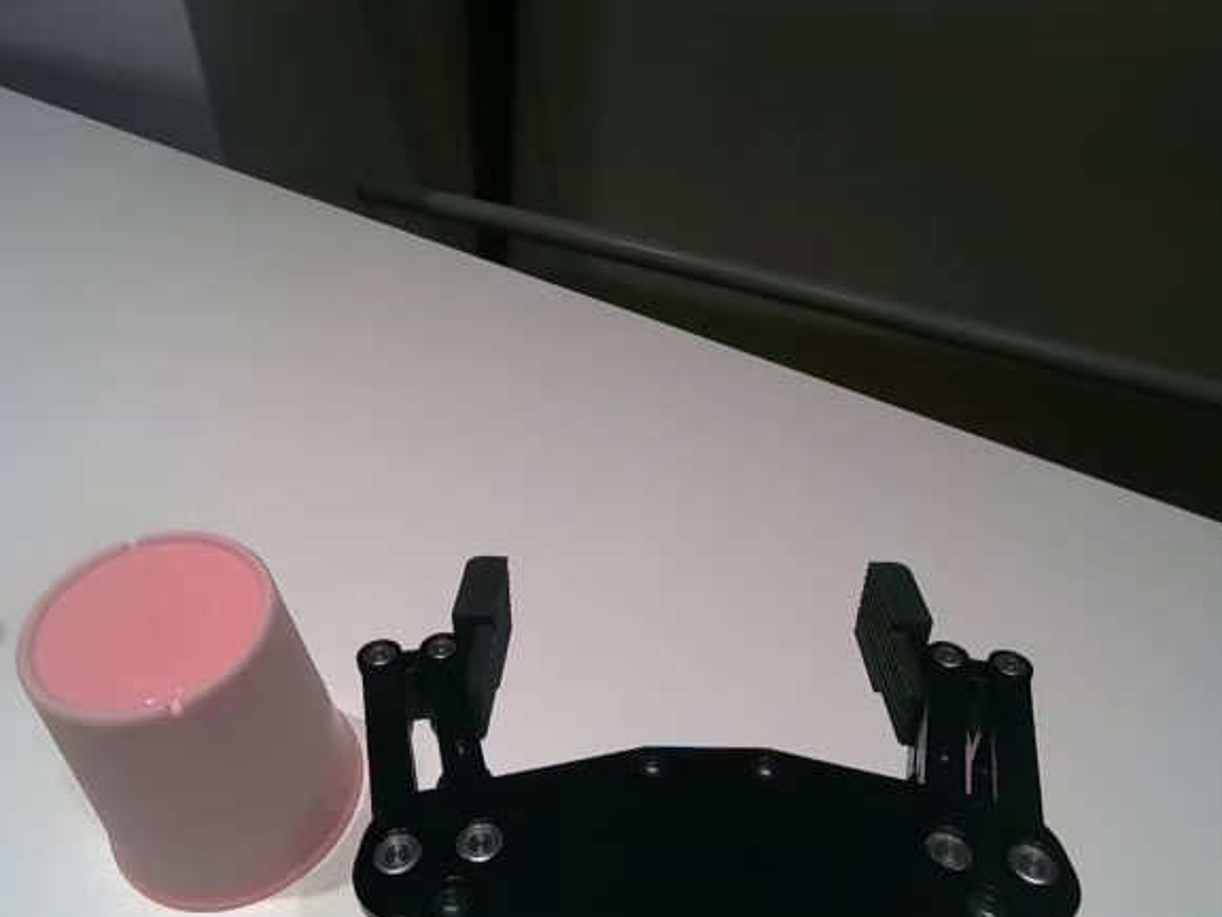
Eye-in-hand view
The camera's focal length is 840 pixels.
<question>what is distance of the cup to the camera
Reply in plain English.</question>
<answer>By my estimate, the cup is 17.6 cm from the camera.</answer>
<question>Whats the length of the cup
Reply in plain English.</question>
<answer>Along its longest axis, the cup measures 10.0 cm.</answer>
